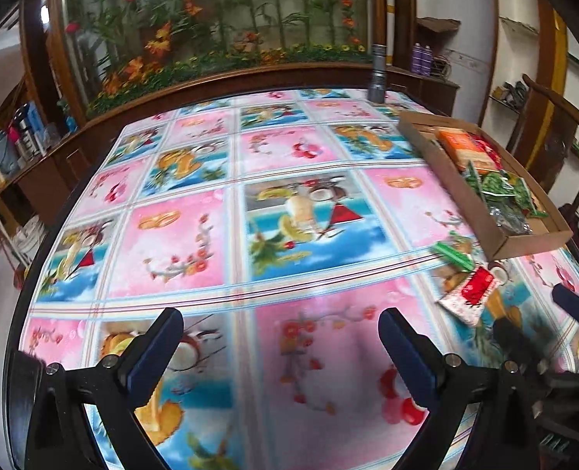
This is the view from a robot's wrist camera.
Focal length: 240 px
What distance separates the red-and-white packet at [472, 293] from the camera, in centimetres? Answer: Around 14.6 centimetres
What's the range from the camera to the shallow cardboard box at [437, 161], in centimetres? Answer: Around 26.6 centimetres
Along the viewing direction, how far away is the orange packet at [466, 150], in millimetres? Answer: Around 242 millimetres
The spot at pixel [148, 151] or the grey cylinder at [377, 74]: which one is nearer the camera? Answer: The spot at pixel [148, 151]
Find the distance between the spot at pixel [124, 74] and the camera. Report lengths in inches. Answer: Around 32.4 inches
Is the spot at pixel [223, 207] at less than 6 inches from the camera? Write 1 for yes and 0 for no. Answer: 0
